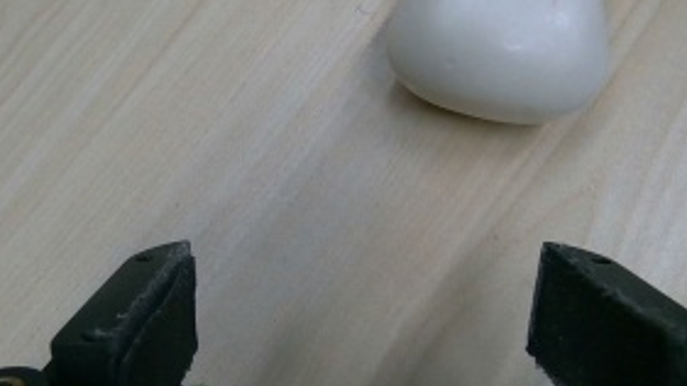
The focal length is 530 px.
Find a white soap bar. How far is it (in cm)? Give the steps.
Position in the image: (495, 30)
Edges: (387, 37), (607, 37)
Apparent size = 607 - 387 = 220 px
Physical size ~ 5.0 cm
Depth = focal length * physical size / apparent size = 530 * 5.0 / 220 = 12.0 cm
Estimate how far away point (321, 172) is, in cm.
14.5
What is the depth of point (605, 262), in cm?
8.9
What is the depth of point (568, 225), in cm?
13.5
